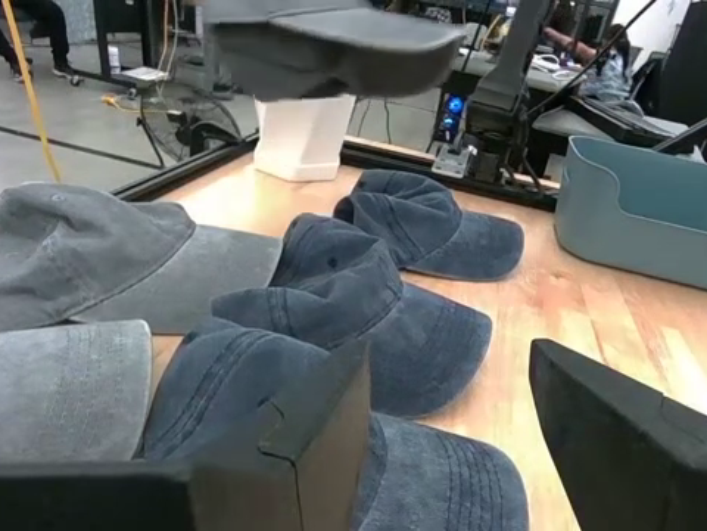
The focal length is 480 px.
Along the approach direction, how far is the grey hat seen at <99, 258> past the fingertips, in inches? About 8.7 inches, forward only.
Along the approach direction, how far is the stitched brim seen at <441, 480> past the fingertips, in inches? About 3.2 inches, forward only.
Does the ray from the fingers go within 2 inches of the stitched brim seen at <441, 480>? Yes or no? No.
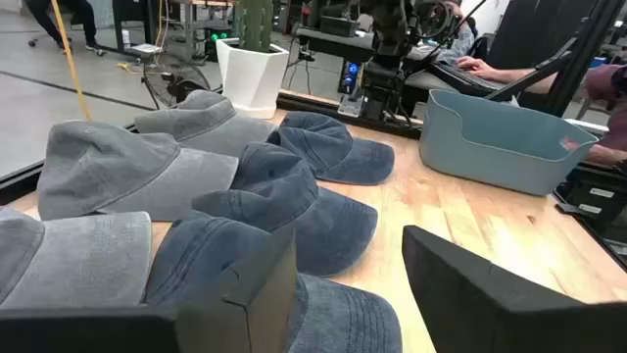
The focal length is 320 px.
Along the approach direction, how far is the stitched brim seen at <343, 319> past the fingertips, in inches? About 3.2 inches, forward only.
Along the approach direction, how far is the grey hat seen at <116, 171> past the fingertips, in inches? About 8.7 inches, forward only.
